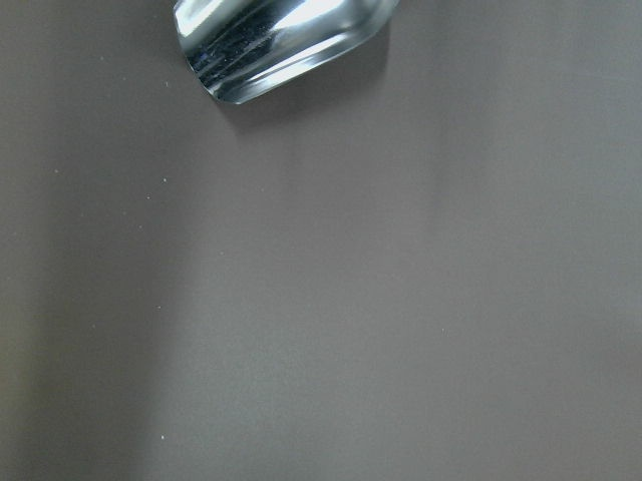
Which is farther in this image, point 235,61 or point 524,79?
point 524,79

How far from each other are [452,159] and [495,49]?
0.078 metres

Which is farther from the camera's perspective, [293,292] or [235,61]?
[293,292]

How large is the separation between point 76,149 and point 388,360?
254 mm

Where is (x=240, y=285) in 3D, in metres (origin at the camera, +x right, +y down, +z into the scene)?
(-0.056, 0.032, 0.318)

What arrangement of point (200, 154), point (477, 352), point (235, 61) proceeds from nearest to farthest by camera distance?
1. point (235, 61)
2. point (200, 154)
3. point (477, 352)

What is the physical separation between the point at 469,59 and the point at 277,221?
6.67 inches

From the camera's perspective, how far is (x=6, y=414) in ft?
1.042

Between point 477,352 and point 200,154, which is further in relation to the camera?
point 477,352

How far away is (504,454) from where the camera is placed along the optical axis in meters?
0.340

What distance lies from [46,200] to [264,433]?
0.217 metres

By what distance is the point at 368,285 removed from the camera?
1.058 ft

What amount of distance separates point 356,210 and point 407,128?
65 mm

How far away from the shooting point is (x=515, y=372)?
1.097 ft

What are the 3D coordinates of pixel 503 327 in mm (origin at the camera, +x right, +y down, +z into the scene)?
(129, 63, 331)

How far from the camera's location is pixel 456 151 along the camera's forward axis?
1.040 ft

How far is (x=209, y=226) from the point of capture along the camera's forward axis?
31.3 cm

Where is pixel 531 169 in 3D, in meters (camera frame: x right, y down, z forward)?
(0.144, -0.048, 0.321)

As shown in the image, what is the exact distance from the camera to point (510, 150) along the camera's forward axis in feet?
1.046

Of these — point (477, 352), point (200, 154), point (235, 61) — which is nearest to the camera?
point (235, 61)

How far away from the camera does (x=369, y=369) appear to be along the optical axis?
0.329 m

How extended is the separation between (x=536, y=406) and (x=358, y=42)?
0.281 m

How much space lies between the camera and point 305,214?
1.035 feet
